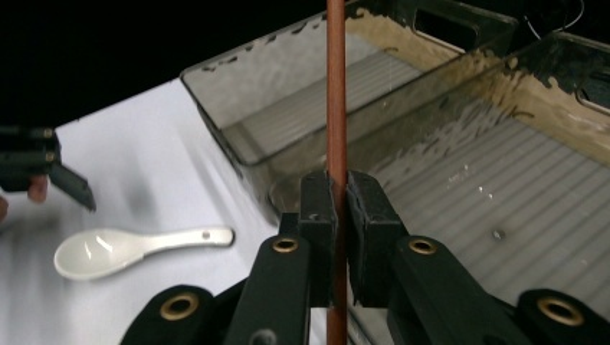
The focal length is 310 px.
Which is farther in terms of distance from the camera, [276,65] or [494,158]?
[276,65]

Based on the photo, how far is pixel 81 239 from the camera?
0.25 metres

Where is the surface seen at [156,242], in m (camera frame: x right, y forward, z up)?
(-0.118, 0.246, -0.055)

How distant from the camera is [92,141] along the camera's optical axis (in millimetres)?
369

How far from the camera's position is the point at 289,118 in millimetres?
338

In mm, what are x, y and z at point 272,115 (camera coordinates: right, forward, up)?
(-35, 345, 63)

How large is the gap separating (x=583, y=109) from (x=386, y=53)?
8.28 inches

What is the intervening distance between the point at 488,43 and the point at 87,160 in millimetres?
415

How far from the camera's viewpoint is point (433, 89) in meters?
0.25

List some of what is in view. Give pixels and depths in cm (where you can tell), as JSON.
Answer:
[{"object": "white ceramic spoon", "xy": [135, 249], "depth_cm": 24.7}, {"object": "thin brown chopstick", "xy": [335, 101]}]

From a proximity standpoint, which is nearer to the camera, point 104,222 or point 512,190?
point 512,190

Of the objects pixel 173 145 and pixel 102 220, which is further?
pixel 173 145

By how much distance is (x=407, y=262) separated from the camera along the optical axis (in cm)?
6.3

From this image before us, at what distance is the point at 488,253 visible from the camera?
0.692 ft

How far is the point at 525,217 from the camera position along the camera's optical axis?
223 mm

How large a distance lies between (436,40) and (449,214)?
0.21 metres

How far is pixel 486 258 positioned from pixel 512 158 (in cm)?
9.9

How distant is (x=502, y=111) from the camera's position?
0.912 ft
